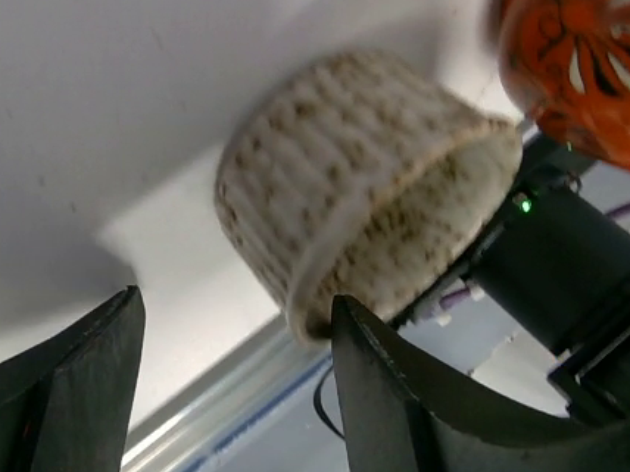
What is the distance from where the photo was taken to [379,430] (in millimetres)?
94

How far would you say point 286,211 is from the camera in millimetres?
123

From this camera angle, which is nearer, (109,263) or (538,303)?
(109,263)

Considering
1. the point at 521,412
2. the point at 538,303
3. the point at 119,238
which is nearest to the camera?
the point at 521,412

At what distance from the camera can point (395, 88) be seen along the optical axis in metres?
0.127

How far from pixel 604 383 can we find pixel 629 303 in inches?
1.52

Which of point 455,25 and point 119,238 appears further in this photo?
point 455,25

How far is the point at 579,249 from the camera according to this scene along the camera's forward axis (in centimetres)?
25.3

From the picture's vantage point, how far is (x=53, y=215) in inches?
4.44

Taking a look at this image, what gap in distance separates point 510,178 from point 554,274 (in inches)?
4.53

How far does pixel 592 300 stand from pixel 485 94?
0.100m

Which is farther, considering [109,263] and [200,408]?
[200,408]

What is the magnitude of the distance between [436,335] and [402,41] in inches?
12.75

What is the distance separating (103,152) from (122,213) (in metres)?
0.020

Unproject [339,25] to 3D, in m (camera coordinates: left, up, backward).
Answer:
(-0.005, 0.048, -0.131)

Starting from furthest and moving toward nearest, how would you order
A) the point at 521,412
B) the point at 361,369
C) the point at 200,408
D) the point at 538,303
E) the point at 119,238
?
the point at 538,303, the point at 200,408, the point at 119,238, the point at 361,369, the point at 521,412

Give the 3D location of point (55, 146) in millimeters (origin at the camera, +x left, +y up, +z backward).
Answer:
(48, 17, -102)

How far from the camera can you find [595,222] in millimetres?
262

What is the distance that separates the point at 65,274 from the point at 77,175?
2.9 cm

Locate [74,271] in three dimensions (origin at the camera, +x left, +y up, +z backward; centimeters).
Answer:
(5.6, -0.8, -12.9)

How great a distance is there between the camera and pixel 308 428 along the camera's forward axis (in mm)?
378

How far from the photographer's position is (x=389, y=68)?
0.438ft

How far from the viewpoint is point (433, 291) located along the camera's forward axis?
303 mm
